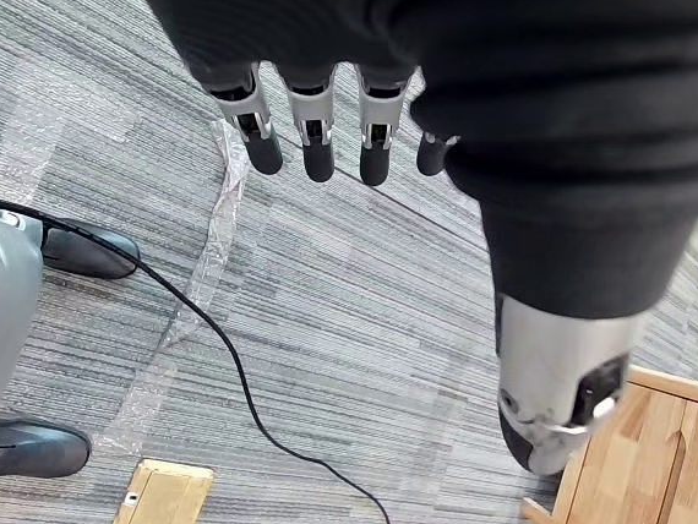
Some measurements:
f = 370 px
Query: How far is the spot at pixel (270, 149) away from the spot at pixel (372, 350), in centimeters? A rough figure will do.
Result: 61
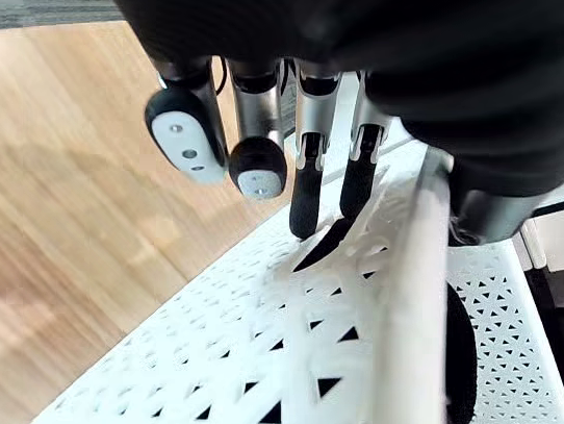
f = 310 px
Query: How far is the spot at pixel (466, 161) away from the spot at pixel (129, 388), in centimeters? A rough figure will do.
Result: 14
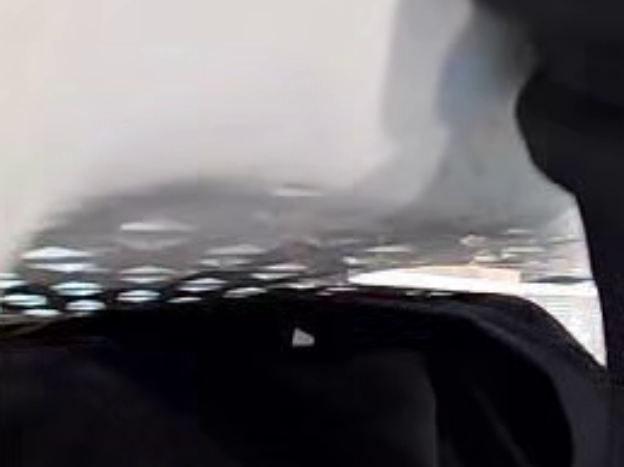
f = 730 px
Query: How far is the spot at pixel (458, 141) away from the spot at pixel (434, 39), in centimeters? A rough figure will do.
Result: 1
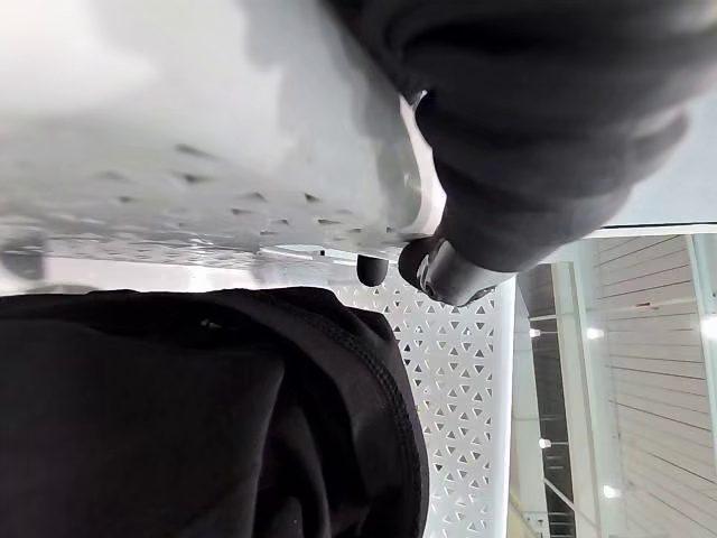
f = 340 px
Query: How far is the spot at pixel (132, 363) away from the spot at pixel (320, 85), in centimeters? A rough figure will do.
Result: 7
